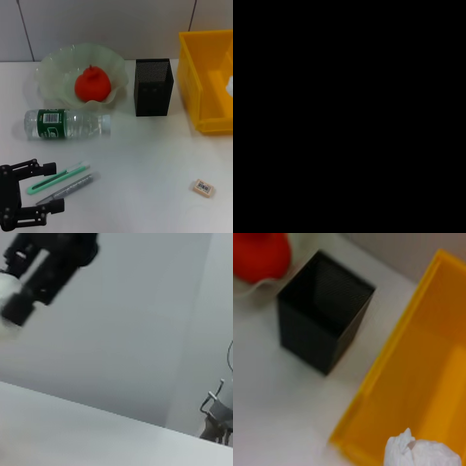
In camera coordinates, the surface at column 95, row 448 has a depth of 740 mm.
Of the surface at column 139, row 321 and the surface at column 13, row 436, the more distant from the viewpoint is the surface at column 139, row 321.
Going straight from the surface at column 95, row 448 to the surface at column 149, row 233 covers 284 mm.
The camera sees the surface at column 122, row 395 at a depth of 919 mm.
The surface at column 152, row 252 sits 883 mm from the camera.
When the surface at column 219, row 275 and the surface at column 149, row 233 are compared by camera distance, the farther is the surface at column 219, row 275.
